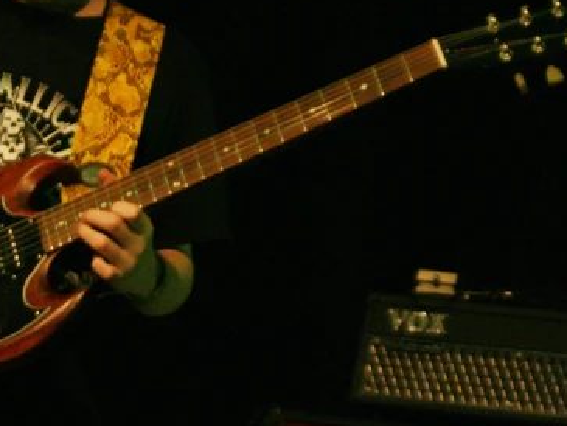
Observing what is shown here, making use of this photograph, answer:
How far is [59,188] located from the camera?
7.16 ft

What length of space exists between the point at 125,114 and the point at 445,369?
0.82 meters

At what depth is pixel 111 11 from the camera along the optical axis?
2.37 m

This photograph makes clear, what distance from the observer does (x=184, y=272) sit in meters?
2.24

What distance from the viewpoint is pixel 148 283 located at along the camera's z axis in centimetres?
208

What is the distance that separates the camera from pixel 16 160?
2.19m

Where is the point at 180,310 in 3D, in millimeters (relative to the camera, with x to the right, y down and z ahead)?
(-264, 249, 3160)

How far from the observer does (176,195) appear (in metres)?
2.14

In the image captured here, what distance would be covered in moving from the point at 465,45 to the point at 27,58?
2.61 feet

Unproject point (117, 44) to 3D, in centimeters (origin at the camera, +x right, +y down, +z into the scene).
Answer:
(-32, -32, 231)

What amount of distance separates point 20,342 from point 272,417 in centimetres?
70

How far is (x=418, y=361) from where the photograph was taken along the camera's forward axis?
2518 mm

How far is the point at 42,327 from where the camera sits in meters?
1.96

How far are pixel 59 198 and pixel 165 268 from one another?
23 cm

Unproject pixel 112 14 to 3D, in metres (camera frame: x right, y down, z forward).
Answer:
(-0.33, -0.39, 2.36)

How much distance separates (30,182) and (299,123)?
476 millimetres

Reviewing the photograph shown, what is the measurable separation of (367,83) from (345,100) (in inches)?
1.9

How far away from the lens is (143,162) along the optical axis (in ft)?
7.67
